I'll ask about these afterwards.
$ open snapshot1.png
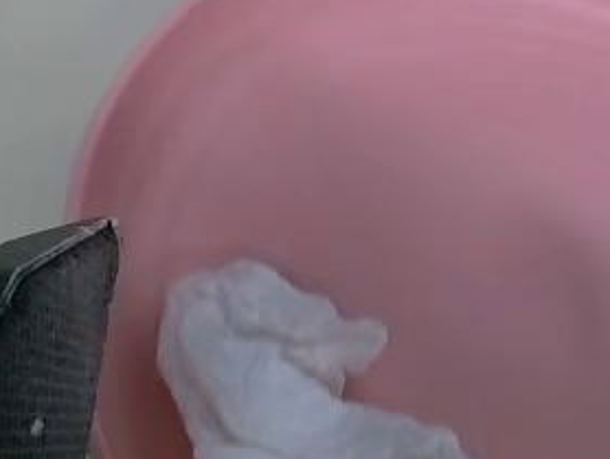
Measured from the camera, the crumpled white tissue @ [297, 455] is 5.4 inches away.
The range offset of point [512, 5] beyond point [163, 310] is 2.9 inches.
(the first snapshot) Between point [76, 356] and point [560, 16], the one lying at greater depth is point [560, 16].
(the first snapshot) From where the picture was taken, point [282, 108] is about 7.5 inches away.
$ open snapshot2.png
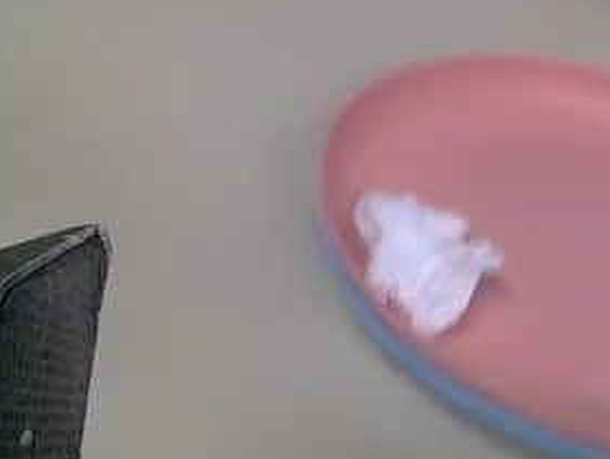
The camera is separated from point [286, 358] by 10.4 inches.
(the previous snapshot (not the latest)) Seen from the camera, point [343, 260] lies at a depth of 6.9 inches.
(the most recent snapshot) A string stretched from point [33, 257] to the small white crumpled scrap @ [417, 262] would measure 8.2 inches.
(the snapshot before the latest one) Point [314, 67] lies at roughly 7.8 inches from the camera.
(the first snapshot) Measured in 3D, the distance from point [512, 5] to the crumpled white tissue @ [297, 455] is 5.5 inches.
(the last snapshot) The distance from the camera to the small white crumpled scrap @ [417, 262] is 11.1 inches.
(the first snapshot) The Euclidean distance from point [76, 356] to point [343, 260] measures 3.7 inches.
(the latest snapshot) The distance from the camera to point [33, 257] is 3.3 inches.
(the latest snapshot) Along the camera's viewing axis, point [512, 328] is 11.0 inches out.
